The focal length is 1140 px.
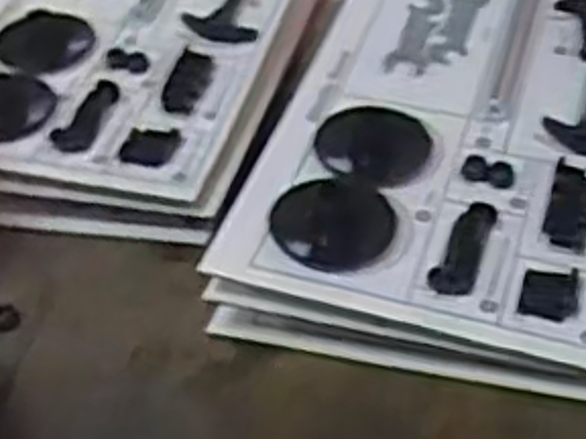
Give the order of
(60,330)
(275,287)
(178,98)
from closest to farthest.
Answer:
1. (275,287)
2. (60,330)
3. (178,98)

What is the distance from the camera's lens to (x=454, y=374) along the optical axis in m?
0.63

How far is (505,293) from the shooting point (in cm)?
61.6

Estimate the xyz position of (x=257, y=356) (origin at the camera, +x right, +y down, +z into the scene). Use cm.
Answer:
(-2.0, 7.7, 65.3)

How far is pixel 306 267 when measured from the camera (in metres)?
0.62

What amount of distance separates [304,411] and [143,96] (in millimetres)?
270

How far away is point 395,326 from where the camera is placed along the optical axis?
23.93 inches

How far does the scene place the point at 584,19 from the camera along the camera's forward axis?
78.8 cm

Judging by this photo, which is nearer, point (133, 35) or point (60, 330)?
point (60, 330)

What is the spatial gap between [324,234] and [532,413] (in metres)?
0.15

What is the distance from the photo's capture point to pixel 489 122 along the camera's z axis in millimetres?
714

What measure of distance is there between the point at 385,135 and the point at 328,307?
140 millimetres

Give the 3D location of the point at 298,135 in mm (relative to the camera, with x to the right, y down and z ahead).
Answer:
(3, -53, 711)

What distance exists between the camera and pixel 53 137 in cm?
74.4

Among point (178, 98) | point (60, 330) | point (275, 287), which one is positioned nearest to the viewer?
point (275, 287)

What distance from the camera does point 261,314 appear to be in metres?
0.65

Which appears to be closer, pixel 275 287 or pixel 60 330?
pixel 275 287

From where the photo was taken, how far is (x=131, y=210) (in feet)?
2.40

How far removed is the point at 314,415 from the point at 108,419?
0.12 m

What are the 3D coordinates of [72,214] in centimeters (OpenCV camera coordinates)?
(-14.1, -0.4, 74.5)

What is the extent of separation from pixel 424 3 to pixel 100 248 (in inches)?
11.29

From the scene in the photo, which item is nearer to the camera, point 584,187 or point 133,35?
point 584,187

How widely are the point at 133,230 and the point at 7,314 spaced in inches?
3.71
